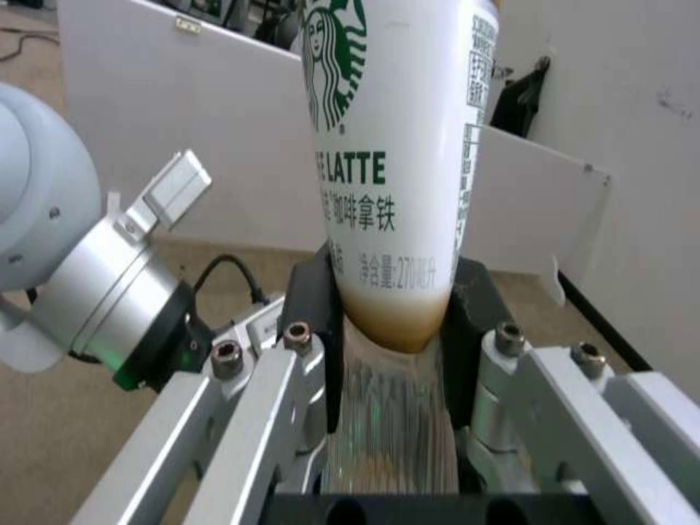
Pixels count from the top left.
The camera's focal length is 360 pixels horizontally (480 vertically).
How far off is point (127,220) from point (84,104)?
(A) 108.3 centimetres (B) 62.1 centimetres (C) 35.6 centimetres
B

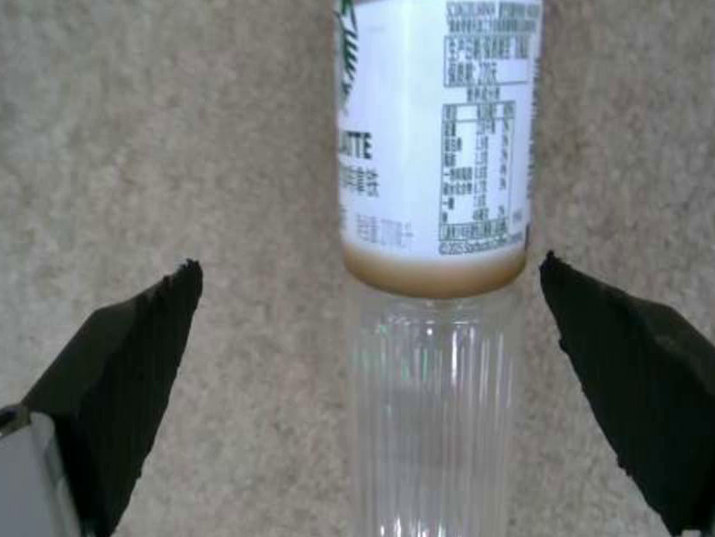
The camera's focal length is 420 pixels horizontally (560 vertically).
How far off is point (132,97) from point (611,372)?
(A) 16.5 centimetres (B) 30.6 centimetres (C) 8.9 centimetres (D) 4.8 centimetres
A

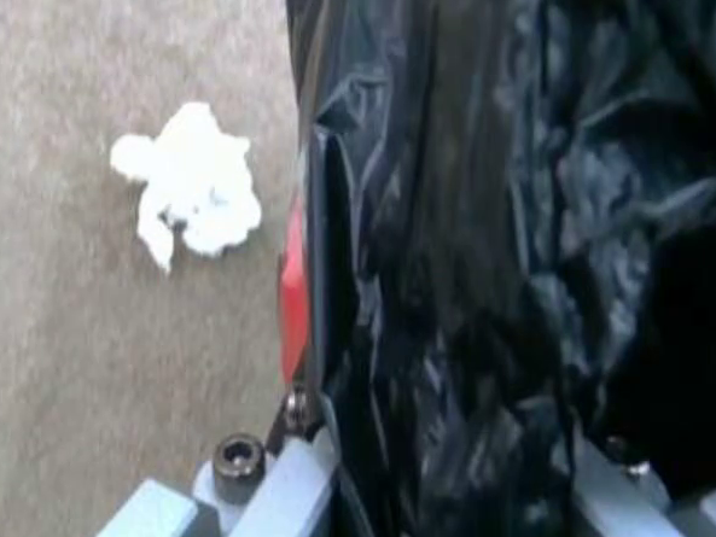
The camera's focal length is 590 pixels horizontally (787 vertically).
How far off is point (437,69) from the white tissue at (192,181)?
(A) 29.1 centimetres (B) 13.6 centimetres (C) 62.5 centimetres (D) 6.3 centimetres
A

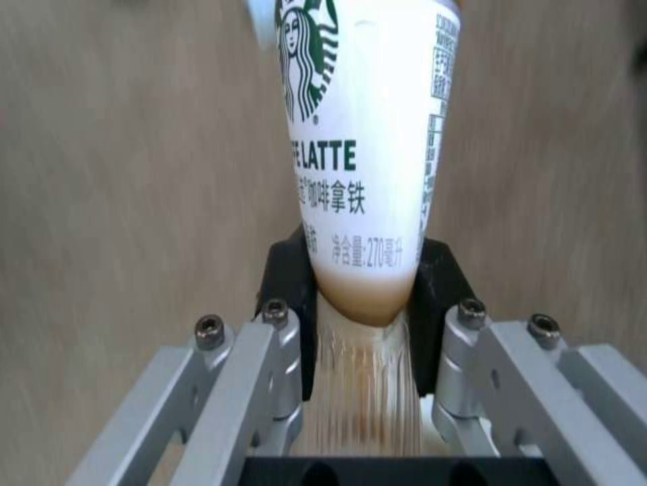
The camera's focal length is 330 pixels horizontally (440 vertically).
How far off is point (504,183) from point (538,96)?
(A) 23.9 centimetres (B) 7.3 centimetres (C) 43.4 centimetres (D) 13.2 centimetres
D

